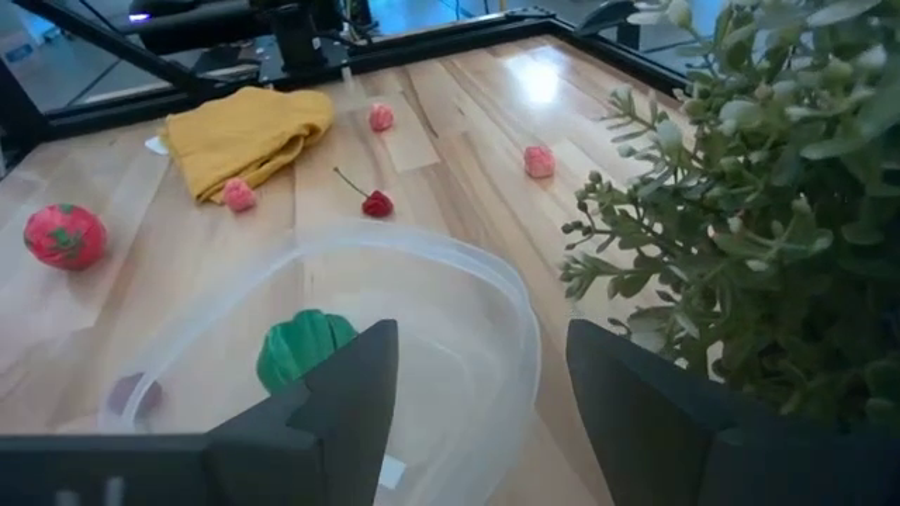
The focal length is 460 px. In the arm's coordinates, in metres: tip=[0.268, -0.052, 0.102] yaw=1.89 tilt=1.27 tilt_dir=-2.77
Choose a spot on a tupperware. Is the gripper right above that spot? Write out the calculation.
Tupperware: pixel (480, 338)
Going straight down, the gripper lands: below the image
Gap right in the image ≈ -0.010 m
Gap up in the image ≈ 0.100 m
Image right, in the arm's axes = (cos(yaw), sin(yaw)) = (cos(1.89), sin(1.89)) = (-0.314, 0.949)
Image up, in the arm's axes = (-sin(yaw), cos(yaw)) = (-0.949, -0.314)
Move = gap right × image right + gap up × image up = -0.010 × (-0.314, 0.949) + 0.100 × (-0.949, -0.314) = (-0.092, -0.041) m
New position = tip + move = (0.268, -0.052) + (-0.092, -0.041) = (0.176, -0.093) m
Length of the move = √((-0.092)² + (-0.041)²) = 0.101 m
Lined up (within 0.02 m)? 0.101 ≥ 0.02, so no
